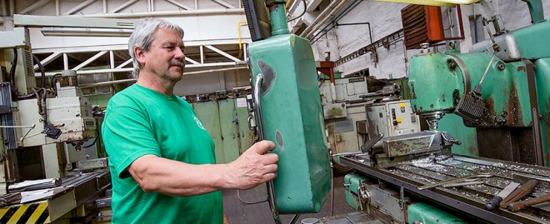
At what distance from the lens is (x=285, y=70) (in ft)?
2.53

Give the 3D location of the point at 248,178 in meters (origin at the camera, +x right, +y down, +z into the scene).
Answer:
(-0.06, 0.14, 0.68)

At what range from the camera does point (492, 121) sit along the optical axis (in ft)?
4.64

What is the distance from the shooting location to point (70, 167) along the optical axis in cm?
287

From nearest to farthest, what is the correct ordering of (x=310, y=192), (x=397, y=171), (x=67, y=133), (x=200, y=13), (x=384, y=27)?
1. (x=310, y=192)
2. (x=397, y=171)
3. (x=67, y=133)
4. (x=384, y=27)
5. (x=200, y=13)

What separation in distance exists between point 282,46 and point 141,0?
5.40 meters

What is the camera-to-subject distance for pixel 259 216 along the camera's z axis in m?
3.27

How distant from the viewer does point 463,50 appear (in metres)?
2.78

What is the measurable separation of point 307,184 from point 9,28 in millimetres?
6300

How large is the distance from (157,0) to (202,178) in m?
5.46

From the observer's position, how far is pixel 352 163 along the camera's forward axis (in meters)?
1.69

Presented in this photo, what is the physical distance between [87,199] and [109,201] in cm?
20

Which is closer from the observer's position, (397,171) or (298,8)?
(397,171)

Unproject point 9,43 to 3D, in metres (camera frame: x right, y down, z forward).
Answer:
(-1.70, -0.44, 2.06)

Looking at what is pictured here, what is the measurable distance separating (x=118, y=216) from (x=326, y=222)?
0.90 meters

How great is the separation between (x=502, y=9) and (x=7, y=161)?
3.65 meters

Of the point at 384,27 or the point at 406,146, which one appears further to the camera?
the point at 384,27

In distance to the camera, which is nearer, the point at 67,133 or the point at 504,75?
the point at 504,75

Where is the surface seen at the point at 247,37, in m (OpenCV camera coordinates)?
(-0.46, -1.23, 5.26)

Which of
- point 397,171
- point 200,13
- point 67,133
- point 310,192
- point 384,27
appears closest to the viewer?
point 310,192

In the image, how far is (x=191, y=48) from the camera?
5.95 meters

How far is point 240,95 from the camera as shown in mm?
5230

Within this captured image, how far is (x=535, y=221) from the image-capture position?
0.71 metres
